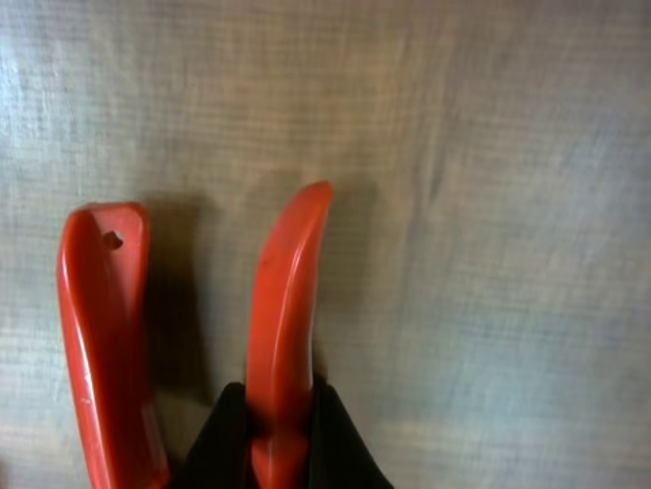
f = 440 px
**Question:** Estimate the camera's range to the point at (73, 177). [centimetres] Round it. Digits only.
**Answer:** 8

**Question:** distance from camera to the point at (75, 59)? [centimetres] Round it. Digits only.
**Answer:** 8

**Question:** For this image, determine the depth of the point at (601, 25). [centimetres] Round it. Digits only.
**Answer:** 8

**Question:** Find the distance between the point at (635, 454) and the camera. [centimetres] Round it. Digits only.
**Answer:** 10

